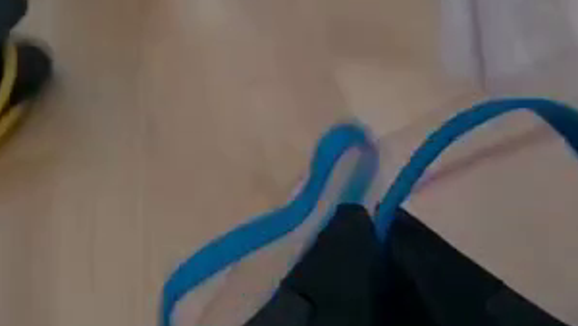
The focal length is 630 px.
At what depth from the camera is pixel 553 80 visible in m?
0.28

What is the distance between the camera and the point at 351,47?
306 mm

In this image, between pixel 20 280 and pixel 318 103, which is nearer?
pixel 20 280

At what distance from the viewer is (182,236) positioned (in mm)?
238

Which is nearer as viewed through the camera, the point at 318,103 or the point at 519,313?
the point at 519,313

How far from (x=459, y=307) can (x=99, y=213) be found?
0.659 feet

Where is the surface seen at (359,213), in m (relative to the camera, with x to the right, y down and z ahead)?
(0.011, 0.008, 0.101)

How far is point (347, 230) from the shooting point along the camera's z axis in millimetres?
93

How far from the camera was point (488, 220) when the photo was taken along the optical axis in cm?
23.6

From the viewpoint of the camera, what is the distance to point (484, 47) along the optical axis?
301 millimetres

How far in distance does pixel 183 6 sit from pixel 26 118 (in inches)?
4.02

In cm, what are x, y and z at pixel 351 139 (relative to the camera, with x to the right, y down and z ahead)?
(2.7, -1.0, 26.6)

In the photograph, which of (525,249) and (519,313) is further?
(525,249)

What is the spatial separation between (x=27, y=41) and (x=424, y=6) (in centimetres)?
20.0

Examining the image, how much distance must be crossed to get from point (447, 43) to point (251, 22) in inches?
3.99

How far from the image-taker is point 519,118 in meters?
0.27

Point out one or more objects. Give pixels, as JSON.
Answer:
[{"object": "blue rubber band", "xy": [550, 145]}]

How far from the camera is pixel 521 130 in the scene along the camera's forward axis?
0.868 ft
